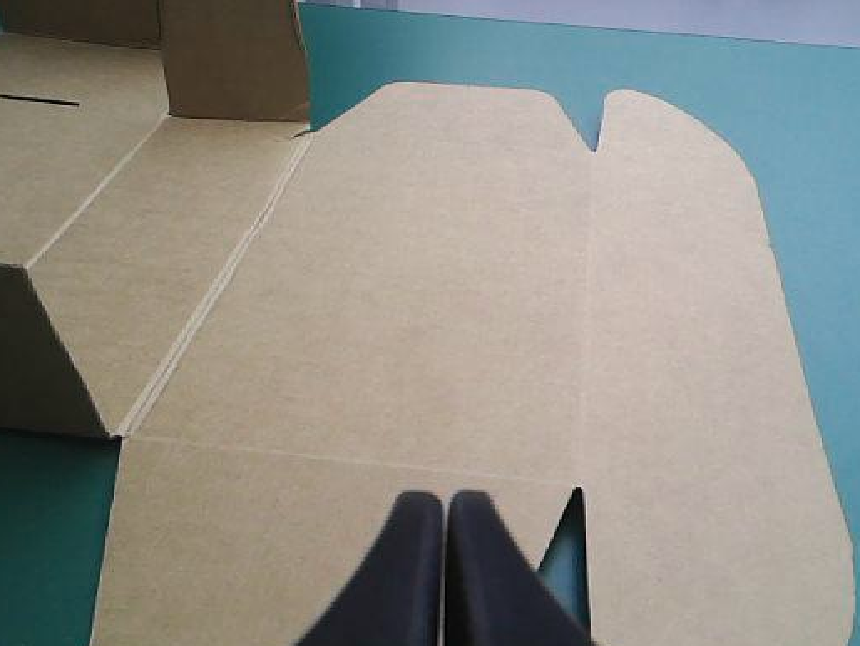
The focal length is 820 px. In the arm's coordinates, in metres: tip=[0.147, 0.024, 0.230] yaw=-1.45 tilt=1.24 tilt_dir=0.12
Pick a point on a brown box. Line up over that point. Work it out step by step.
Brown box: pixel (454, 290)
Going straight down, the gripper lands: below the picture
Offset right in the picture ≈ 0.010 m
Offset up in the picture ≈ 0.263 m
Picture right, in the arm's axes = (cos(yaw), sin(yaw)) = (cos(-1.45), sin(-1.45)) = (0.121, -0.993)
Picture up, in the arm's axes = (-sin(yaw), cos(yaw)) = (0.993, 0.121)
Move = offset right * picture right + offset up * picture up = 0.010 * (0.121, -0.993) + 0.263 * (0.993, 0.121) = (0.262, 0.022) m
Goal = tip + move = (0.147, 0.024) + (0.262, 0.022) = (0.409, 0.046) m
Length of the move = sqrt(0.262^2 + 0.022^2) = 0.263 m
Lined up before moving (within 0.02 m)? 0.263 >= 0.02, so no
